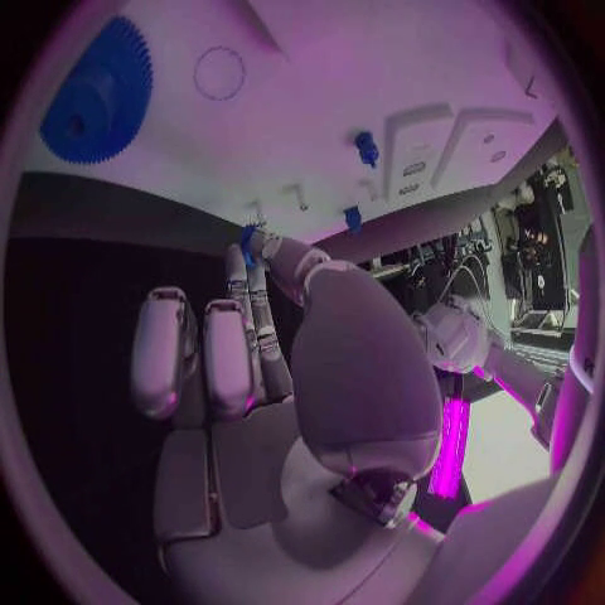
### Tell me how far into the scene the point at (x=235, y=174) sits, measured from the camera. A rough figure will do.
approximately 109 millimetres

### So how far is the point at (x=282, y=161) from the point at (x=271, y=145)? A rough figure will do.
approximately 18 millimetres

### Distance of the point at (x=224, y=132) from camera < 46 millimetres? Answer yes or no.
no

